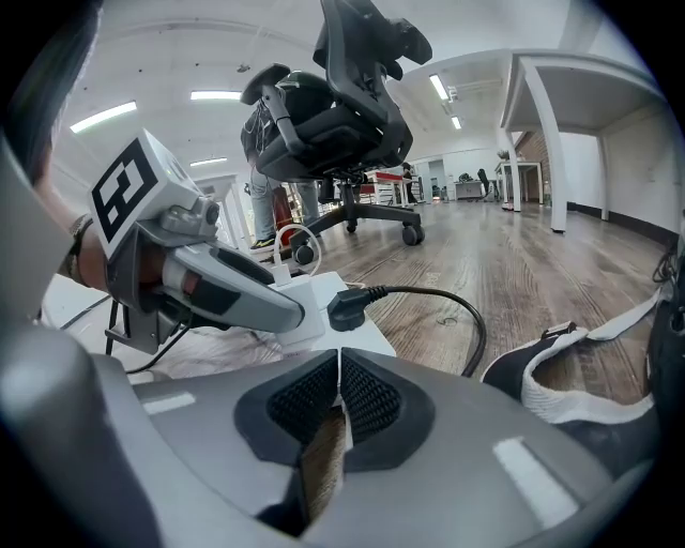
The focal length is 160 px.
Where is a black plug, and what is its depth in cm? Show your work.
Position in the image: (346, 308)
Edges: (334, 328), (365, 289)
Size in pixels = √((365 − 334)² + (328 − 289)²) = 50 px
True size ≈ 4.6 cm
Depth = focal length × true size / size in pixels = 160 × 4.6 / 50 = 14.7 cm
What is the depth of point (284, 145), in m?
0.455
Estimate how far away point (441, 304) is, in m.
0.194
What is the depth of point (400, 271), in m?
0.325
